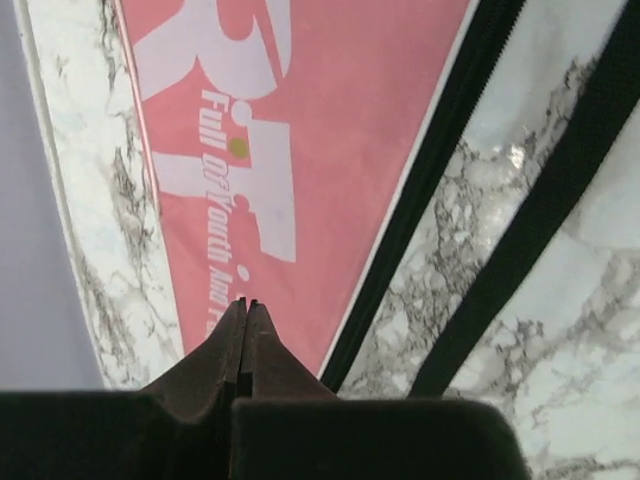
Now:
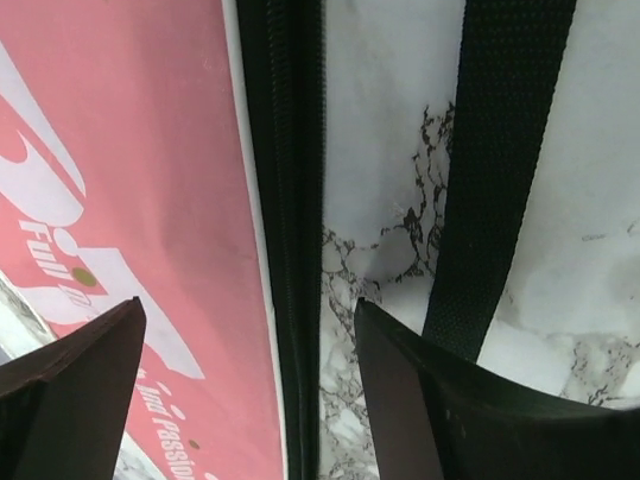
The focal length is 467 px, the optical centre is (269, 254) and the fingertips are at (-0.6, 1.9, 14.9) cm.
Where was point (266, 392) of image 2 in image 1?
[345, 289]
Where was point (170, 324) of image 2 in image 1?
[292, 206]
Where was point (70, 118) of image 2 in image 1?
[313, 11]
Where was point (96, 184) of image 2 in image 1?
[301, 68]
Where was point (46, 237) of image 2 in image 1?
[224, 107]
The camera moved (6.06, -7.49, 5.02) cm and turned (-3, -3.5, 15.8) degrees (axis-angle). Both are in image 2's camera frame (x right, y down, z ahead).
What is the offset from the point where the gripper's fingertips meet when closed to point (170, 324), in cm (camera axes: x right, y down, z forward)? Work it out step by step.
Match in image 1: (292, 206)
Lens distortion: small
With the camera's turn undone = (292, 206) rotated by (3, 3.5, -15.8) degrees = (303, 173)
Shift in y = 173 - 324 = -151 px
Pixels from centre = 173 - 254 = -81 px
Depth = (focal length × move down - pixels from centre × move ahead) / shift = (467 × (-7.49) - (-81) × 5.02) / (-151) = (-3497.83 - (-406.62)) / (-151) = -3091.21 / (-151) = 20.5 cm
Right of the camera = (x - centre x) × depth / focal length = (170 - 269) × 20.5 / 467 = -4.3 cm
Down from the camera = (y - centre y) × depth / focal length = (324 - 254) × 20.5 / 467 = 3.1 cm
From the fingertips = (right, down, depth) - fingertips = (-4.3, 3.1, 20.5) - (-0.6, 1.9, 14.9) = (-3.7, 1.2, 5.6) cm
Between the fingers? no
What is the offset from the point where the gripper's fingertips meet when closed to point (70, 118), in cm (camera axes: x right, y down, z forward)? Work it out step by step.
Match in image 1: (313, 11)
Lens distortion: small
With the camera's turn undone = (313, 11) rotated by (3, 3.5, -15.8) degrees = (270, -28)
Shift in x = 270 - 70 = 200 px
Pixels from centre = 270 - 269 = 1 px
Depth = (focal length × move right - pixels from centre × move ahead) / shift = (467 × 6.06 - 1 × 5.02) / 200 = (2830.02 - 5.02) / 200 = 2825 / 200 = 14.1 cm
Right of the camera = (x - centre x) × depth / focal length = (70 - 269) × 14.1 / 467 = -6.0 cm
Down from the camera = (y - centre y) × depth / focal length = (118 - 254) × 14.1 / 467 = -4.1 cm
From the fingertips = (right, down, depth) - fingertips = (-6.0, -4.1, 14.1) - (-0.6, 1.9, 14.9) = (-5.4, -6.0, -0.8) cm
Between the fingers? no
